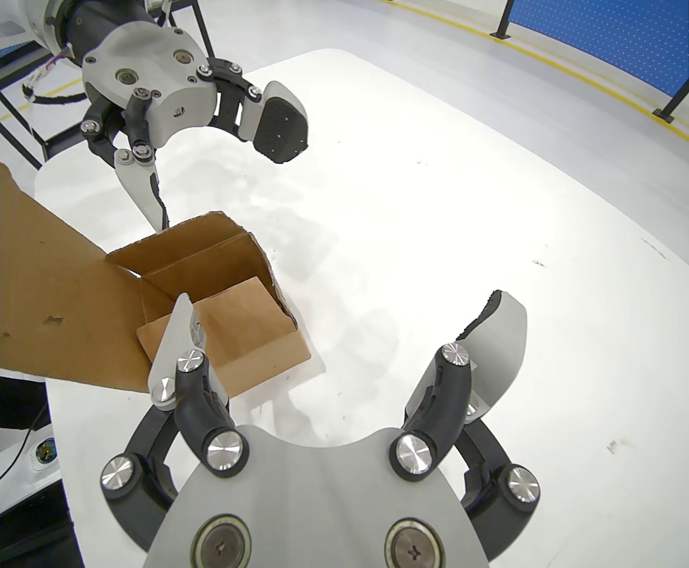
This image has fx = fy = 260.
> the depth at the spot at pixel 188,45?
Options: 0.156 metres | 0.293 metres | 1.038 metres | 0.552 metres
0.156 metres
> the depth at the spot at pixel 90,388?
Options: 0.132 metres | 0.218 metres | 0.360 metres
0.218 metres
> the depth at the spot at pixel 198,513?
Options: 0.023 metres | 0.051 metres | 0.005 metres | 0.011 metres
0.051 metres
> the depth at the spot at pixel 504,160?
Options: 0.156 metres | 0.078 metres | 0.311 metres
0.311 metres
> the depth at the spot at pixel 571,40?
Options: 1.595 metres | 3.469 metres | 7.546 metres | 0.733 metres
1.595 metres
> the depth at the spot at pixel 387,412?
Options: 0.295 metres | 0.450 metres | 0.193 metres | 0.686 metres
0.193 metres
